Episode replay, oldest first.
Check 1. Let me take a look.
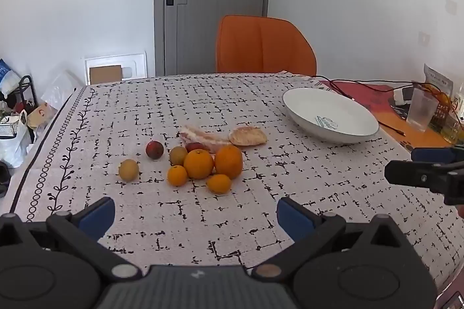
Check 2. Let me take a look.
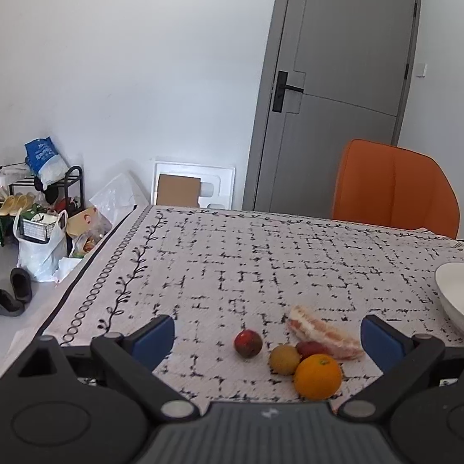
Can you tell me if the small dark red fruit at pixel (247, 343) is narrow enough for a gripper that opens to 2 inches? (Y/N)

Y

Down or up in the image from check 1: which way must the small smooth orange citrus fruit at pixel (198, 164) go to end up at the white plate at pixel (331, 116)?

up

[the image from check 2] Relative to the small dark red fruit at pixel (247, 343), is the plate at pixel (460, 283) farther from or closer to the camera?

farther

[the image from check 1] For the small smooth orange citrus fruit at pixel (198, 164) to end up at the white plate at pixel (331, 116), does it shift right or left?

right

